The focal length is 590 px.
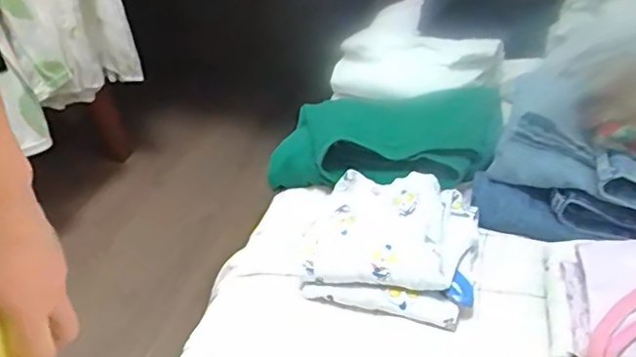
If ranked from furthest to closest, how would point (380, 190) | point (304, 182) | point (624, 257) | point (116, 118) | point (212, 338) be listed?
point (116, 118) → point (304, 182) → point (380, 190) → point (212, 338) → point (624, 257)

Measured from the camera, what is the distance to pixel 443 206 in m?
0.64

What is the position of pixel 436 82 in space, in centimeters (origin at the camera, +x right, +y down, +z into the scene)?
(18.1, -14.7, 90.4)

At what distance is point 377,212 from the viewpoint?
0.65m

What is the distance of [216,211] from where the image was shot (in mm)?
1573

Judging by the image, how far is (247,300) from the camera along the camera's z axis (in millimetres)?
638

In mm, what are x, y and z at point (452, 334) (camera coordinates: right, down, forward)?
(128, 148, 564)

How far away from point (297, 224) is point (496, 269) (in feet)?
0.77

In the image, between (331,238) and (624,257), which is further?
(331,238)

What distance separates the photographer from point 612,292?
0.51m

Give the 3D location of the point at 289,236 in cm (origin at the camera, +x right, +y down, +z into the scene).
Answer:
(-3.4, 6.9, 70.6)

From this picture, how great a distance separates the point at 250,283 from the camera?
0.65 m

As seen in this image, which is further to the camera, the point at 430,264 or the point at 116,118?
the point at 116,118

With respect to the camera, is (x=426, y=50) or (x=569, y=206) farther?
(x=426, y=50)

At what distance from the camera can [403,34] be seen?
100.1cm

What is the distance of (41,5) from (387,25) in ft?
2.33

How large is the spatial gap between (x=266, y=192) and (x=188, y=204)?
22.4 cm

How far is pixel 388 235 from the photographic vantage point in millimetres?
607

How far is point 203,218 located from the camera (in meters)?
1.57

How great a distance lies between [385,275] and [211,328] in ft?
0.62

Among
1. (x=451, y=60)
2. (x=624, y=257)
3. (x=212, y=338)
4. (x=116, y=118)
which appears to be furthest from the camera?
(x=116, y=118)

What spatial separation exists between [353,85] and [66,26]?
2.265ft

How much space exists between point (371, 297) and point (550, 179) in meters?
0.23
